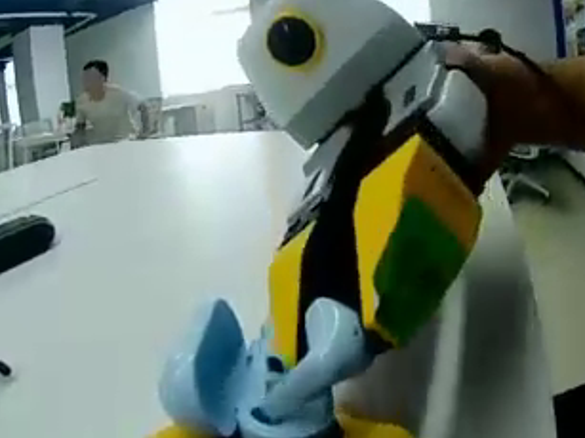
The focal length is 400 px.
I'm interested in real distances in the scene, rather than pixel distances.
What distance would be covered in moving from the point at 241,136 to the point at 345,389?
0.77m

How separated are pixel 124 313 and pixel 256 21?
164mm

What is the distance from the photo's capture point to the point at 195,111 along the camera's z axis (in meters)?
4.71

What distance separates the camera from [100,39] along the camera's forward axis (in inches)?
219.53

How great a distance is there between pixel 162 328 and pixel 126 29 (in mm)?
6493

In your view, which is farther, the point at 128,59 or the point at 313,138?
the point at 128,59

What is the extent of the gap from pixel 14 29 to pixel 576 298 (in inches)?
284.39

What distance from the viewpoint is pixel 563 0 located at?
2.90 m

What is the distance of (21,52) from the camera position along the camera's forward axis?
16.120 feet

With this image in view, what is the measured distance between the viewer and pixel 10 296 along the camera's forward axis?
0.22 m

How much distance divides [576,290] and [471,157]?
1.76 m

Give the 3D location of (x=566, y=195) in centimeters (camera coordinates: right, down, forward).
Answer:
(208.7, -18.8, 254.0)

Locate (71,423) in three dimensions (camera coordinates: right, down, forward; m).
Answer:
(-0.084, 0.078, 0.122)

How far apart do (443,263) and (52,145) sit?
14.553 feet

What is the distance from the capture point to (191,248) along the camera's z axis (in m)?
0.28

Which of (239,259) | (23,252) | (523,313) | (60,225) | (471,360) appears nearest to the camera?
(471,360)

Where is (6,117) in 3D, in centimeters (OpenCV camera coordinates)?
(-493.3, -179.2, 551.9)

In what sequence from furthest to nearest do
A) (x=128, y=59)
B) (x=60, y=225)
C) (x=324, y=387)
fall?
(x=128, y=59) → (x=60, y=225) → (x=324, y=387)

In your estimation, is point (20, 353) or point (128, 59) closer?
point (20, 353)

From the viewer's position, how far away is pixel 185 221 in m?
0.34

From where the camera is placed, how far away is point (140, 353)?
0.548ft

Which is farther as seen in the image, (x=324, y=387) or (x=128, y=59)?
(x=128, y=59)

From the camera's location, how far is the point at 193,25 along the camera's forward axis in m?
5.02
